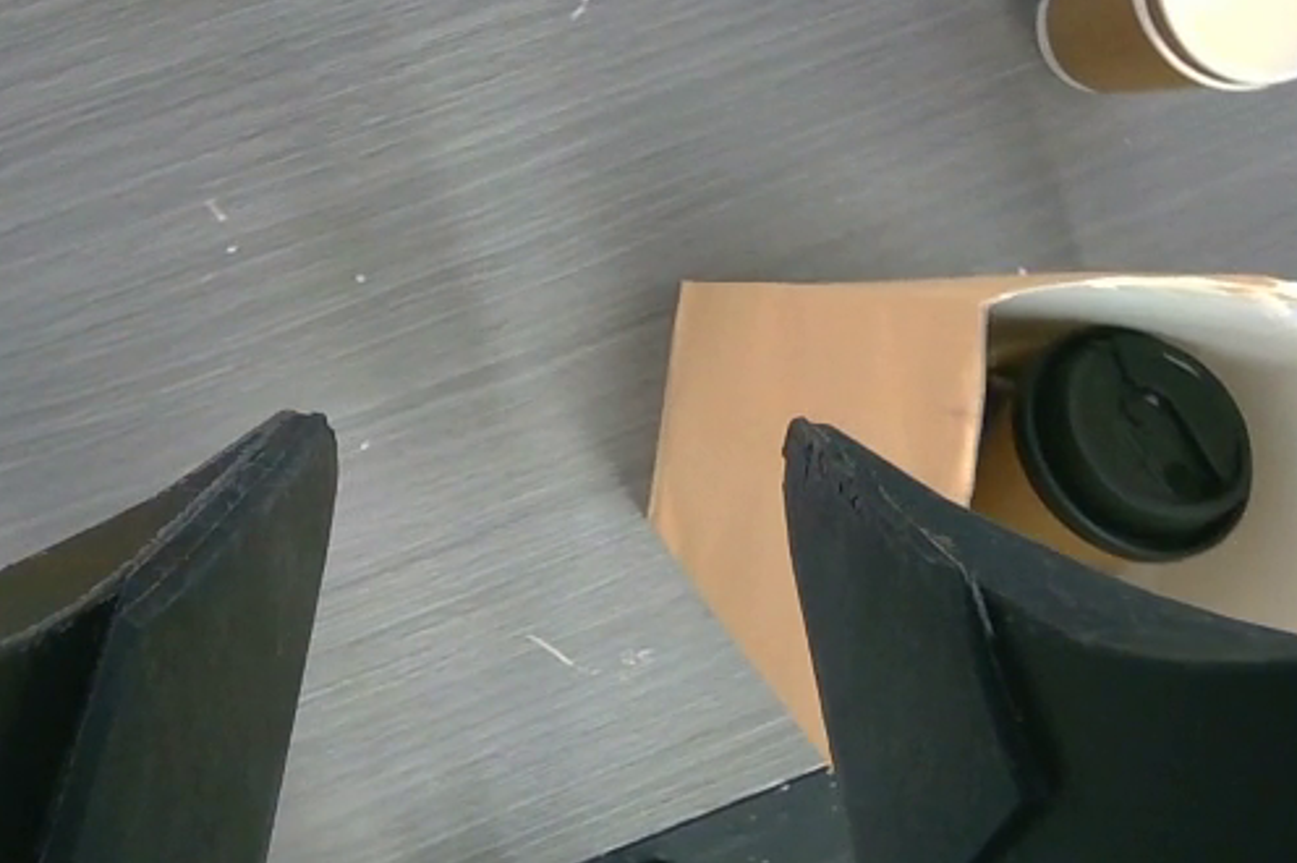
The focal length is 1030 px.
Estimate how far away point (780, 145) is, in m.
0.467
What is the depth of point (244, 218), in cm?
44.1
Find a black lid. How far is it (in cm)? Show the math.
Position in the image: (1133, 440)
Endpoints: (1044, 355), (1223, 534)
Span in pixels = √((1223 - 1044)² + (534 - 355)²) = 253 px
True span ≈ 8.5 cm
Distance = focal length × true span / span in pixels = 1030 × 8.5 / 253 = 34.6 cm
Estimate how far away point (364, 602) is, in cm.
45.4
